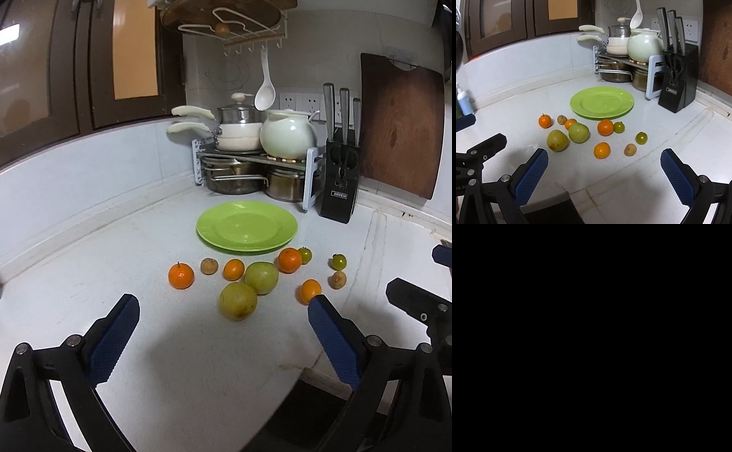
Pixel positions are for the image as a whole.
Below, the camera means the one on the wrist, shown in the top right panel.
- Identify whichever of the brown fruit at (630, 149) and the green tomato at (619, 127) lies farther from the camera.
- the green tomato
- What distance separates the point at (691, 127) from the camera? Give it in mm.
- 333 millimetres
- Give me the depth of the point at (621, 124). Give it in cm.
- 34.2 centimetres
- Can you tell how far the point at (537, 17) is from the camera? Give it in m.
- 0.539 metres
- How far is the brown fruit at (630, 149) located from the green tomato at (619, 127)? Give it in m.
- 0.078 metres
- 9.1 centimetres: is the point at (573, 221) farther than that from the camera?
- yes
